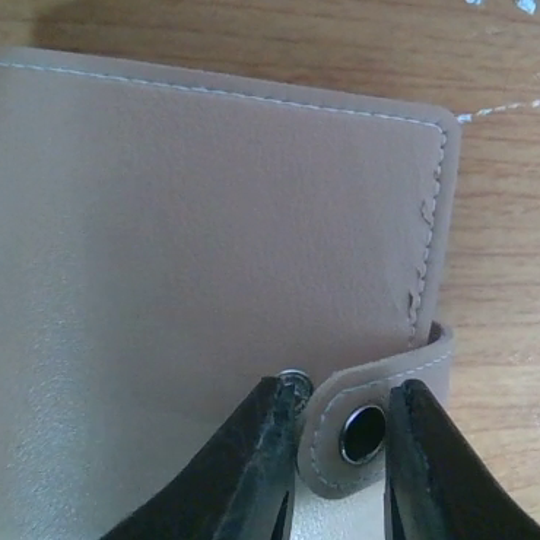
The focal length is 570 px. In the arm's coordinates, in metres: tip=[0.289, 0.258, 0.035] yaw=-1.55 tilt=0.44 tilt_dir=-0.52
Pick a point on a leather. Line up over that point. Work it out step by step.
Leather: pixel (197, 234)
Where the gripper would land: (349, 404)
Error right in the image ≈ -0.024 m
Error up in the image ≈ 0.030 m
Image right, in the arm's axes = (cos(yaw), sin(yaw)) = (cos(-1.55), sin(-1.55)) = (0.021, -1.000)
Image up, in the arm's axes = (-sin(yaw), cos(yaw)) = (1.000, 0.021)
Move = error right * image right + error up * image up = -0.024 * (0.021, -1.000) + 0.030 * (1.000, 0.021) = (0.029, 0.025) m
Target = tip + move = (0.289, 0.258) + (0.029, 0.025) = (0.318, 0.283) m
Distance to move = sqrt(0.029^2 + 0.025^2) = 0.038 m
Lined up already (within 0.02 m)? 0.038 >= 0.02, so no
